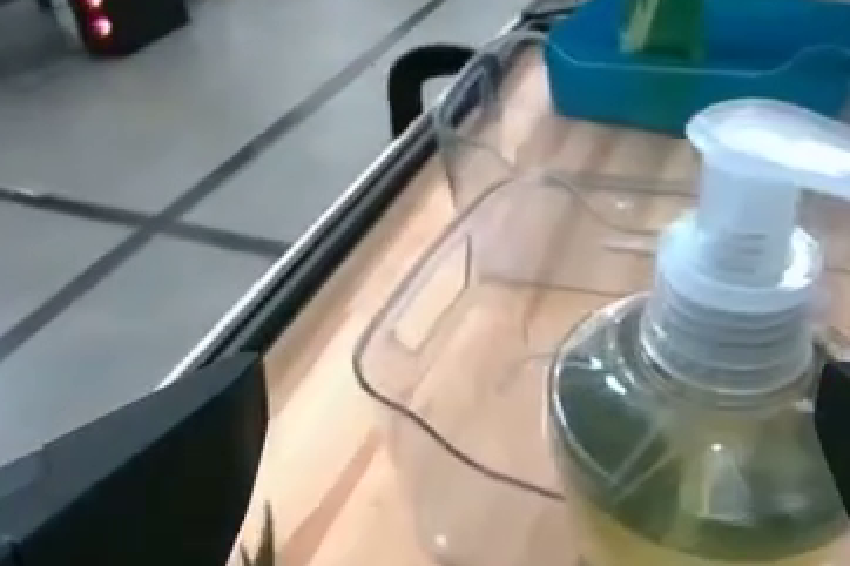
(1) Is the fingertip distance to the soap bottle near (705, 510) shorter than 2 centimeters? Yes or no?
Solution: no
(2) How much must you move, and which ways, to put your fingers on the white pump near (726, 327), in cm? Reply in plain English.
Solution: Roughly 2.9 centimeters to the right, 0.4 centimeters up and 1.7 centimeters forward.
